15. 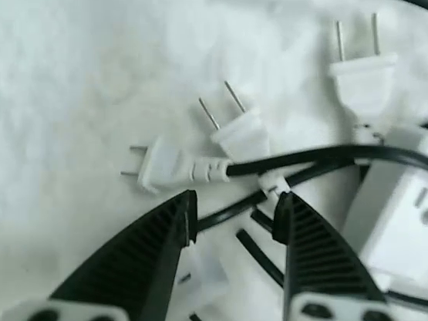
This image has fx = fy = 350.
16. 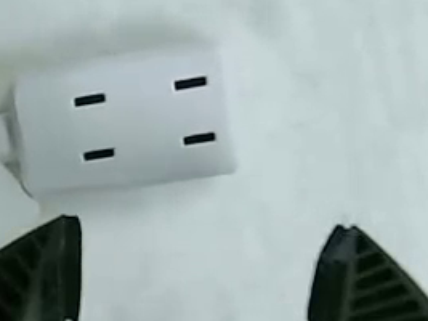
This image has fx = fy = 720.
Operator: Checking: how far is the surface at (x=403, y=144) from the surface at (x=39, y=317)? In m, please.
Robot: Approximately 0.103 m.
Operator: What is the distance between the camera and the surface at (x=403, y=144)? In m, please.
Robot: The surface at (x=403, y=144) sits about 0.181 m away.
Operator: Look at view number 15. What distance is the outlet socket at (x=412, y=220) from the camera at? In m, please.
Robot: Depth: 0.113 m.
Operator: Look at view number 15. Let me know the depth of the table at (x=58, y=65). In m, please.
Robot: Close to 0.170 m.
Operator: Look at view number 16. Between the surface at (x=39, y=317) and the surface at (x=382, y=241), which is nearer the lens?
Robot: The surface at (x=39, y=317), it seems.
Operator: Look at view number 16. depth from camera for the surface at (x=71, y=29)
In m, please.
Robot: About 0.169 m from the camera.
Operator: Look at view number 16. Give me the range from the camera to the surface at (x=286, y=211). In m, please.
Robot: It's roughly 0.181 m from the lens.
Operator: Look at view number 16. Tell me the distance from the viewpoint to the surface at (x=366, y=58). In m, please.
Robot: Around 0.177 m.
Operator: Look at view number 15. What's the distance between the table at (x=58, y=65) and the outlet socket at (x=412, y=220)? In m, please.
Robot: Roughly 0.165 m in a straight line.
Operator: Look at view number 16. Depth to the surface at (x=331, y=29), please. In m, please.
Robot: About 0.175 m from the camera.
